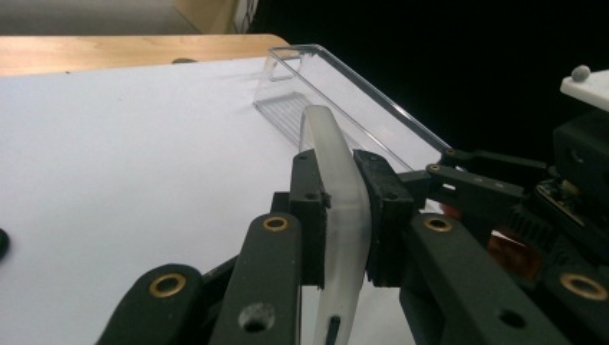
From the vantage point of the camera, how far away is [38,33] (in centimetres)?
139.4

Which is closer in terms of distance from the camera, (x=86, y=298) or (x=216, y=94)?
(x=86, y=298)

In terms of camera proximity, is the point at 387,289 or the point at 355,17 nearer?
the point at 387,289

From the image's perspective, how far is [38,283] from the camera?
179 mm

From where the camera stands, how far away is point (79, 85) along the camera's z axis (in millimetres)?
296

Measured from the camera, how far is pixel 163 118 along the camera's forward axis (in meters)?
0.31

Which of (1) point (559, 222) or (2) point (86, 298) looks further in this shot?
(2) point (86, 298)

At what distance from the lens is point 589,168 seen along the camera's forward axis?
0.13 metres

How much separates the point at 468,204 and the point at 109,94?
0.33 metres

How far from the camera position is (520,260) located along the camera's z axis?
174mm

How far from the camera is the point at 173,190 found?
257 millimetres

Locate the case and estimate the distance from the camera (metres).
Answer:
[338, 178], 0.094 metres

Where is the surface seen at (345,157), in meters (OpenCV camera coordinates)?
(0.014, -0.005, 0.108)

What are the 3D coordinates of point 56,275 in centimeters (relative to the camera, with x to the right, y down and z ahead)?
(-14.8, 6.1, 18.5)

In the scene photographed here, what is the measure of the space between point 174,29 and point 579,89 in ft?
7.11

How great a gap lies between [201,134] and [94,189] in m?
0.11

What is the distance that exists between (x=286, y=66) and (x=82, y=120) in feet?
0.65

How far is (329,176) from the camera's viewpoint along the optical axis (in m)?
0.10
